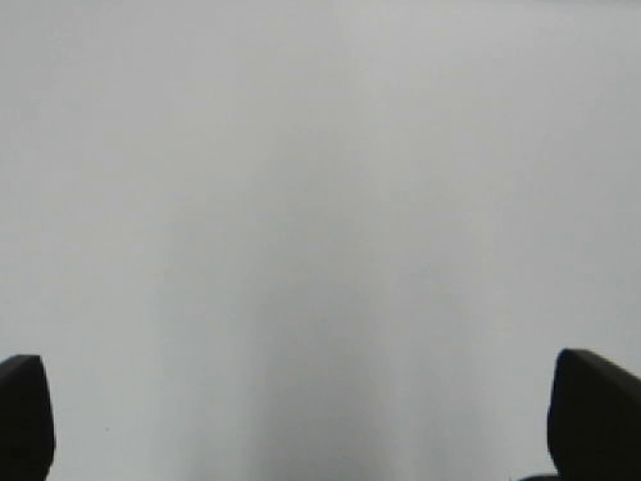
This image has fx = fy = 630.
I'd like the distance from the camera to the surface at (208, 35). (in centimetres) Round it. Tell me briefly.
Looks like 38 centimetres.
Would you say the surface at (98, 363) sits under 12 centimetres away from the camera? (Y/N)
N
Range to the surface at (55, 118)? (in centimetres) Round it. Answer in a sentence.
I'd estimate 35 centimetres.
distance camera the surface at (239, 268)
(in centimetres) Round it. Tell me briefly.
Close to 33 centimetres.
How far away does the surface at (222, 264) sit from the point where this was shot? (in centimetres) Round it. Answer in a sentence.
The depth is 33 centimetres.
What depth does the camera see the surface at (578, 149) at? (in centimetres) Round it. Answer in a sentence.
I'd say 37 centimetres.
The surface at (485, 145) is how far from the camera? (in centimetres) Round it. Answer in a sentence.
That's 36 centimetres.
